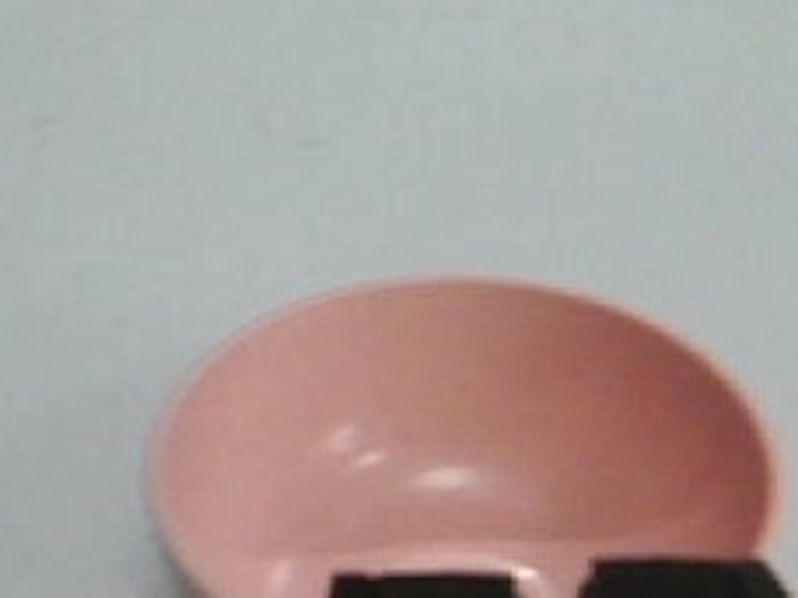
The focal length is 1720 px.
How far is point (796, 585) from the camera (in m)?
0.424
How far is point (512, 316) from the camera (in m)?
0.420
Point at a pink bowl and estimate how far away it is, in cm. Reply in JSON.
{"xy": [393, 428], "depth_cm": 41.0}
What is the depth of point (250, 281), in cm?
52.1
